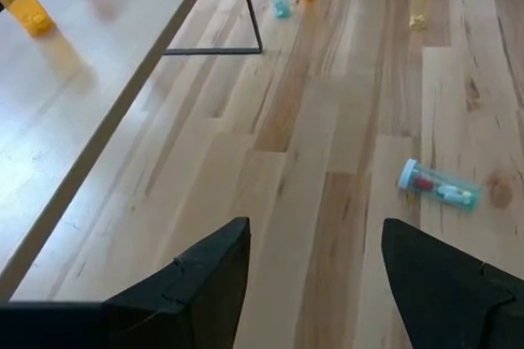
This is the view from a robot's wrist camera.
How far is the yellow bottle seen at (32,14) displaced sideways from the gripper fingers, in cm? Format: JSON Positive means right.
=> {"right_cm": -22.5}
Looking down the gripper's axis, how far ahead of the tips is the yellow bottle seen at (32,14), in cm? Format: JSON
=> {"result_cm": 21.6}
